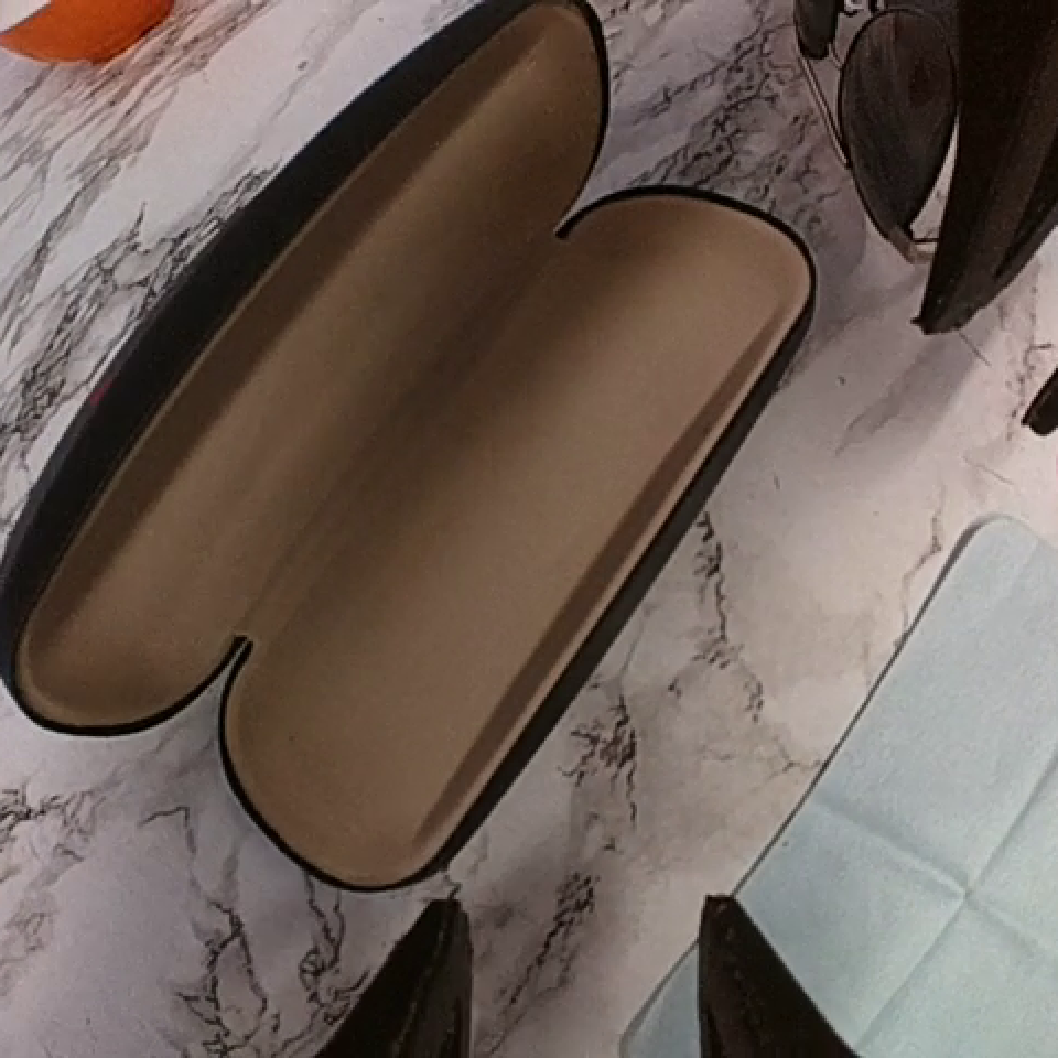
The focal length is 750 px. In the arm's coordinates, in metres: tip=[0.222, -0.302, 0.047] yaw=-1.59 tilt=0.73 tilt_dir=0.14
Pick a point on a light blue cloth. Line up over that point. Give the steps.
Light blue cloth: pixel (1019, 871)
Spot straight below the gripper: (616, 883)
Error right in the picture: about 0.080 m
Error up in the picture: about -0.004 m
Picture right, in the arm's axes = (cos(yaw), sin(yaw)) = (cos(-1.59), sin(-1.59)) = (-0.019, -1.000)
Picture up, in the arm's axes = (-sin(yaw), cos(yaw)) = (1.000, -0.019)
Move = error right * picture right + error up * picture up = 0.080 * (-0.019, -1.000) + (-0.004) * (1.000, -0.019) = (-0.006, -0.080) m
Target = tip + move = (0.222, -0.302) + (-0.006, -0.080) = (0.216, -0.382) m
Length of the move = sqrt((-0.006)^2 + (-0.080)^2) = 0.080 m
Lined up to begin with (within 0.02 m)? 0.080 >= 0.02, so no
